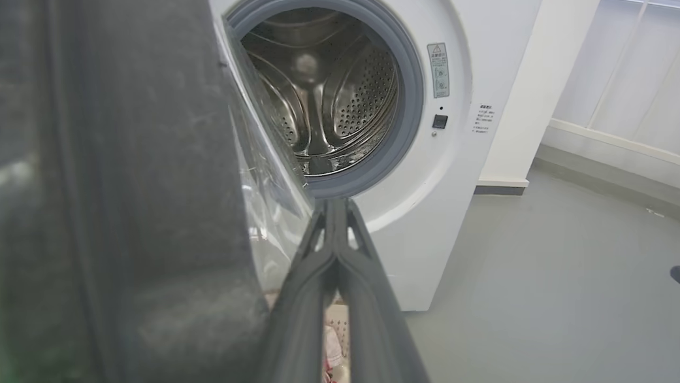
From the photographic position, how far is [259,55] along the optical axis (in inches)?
30.32

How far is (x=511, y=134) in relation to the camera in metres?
1.205

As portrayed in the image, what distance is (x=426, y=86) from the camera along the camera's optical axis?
48.6 cm

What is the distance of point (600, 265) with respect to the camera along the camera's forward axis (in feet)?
3.272

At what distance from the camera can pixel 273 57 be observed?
0.785 metres

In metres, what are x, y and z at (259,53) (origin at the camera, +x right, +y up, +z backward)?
(-0.195, 0.330, -0.766)

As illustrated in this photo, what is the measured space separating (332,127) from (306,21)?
286 millimetres

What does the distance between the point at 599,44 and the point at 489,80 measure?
1.554 meters

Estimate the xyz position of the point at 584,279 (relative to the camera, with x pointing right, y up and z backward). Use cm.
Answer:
(74.5, -26.9, -93.6)

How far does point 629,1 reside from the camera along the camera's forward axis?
4.377 feet

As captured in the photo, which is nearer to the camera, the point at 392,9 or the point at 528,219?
the point at 392,9

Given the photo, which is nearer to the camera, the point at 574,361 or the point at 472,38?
the point at 472,38

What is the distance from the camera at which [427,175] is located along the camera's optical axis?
56.6 cm

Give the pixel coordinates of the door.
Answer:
(98,188)

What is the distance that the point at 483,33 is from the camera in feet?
1.427

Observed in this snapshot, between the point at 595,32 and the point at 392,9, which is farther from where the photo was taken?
the point at 595,32

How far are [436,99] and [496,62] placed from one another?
0.099 m

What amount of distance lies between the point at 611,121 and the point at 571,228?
0.833 meters
